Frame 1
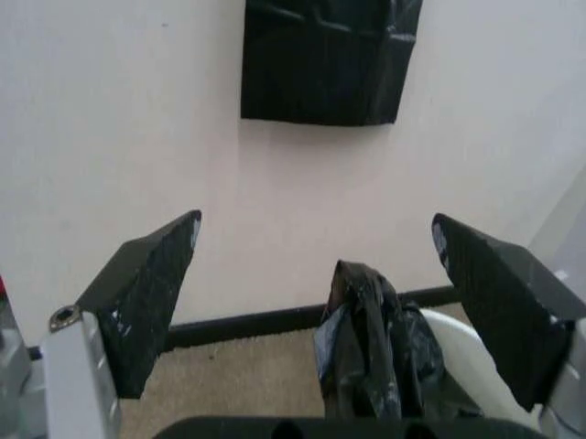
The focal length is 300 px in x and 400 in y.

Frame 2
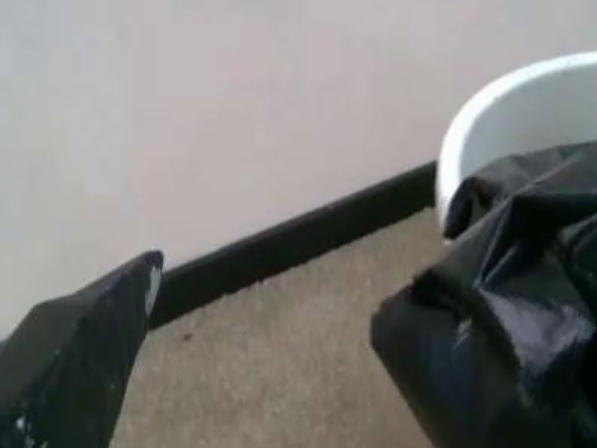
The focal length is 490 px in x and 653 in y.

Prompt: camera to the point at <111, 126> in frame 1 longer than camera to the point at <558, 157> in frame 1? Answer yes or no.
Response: No.

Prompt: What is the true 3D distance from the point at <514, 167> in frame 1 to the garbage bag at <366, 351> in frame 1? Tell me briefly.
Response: Just about 0.654m.

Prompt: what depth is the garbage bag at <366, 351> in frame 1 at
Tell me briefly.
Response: About 0.350m.

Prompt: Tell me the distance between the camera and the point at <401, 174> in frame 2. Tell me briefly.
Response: It's about 0.672m away.

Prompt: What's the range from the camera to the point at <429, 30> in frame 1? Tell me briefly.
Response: I'd estimate 0.537m.

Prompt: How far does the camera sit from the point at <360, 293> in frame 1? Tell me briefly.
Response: The point at <360, 293> in frame 1 sits about 0.391m away.

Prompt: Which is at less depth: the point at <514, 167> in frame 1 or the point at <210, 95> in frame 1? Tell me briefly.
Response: I'd say the point at <210, 95> in frame 1.

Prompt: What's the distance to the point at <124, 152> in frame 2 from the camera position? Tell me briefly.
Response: It's roughly 0.502m from the lens.

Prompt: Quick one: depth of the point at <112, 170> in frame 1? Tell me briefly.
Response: Close to 0.475m.

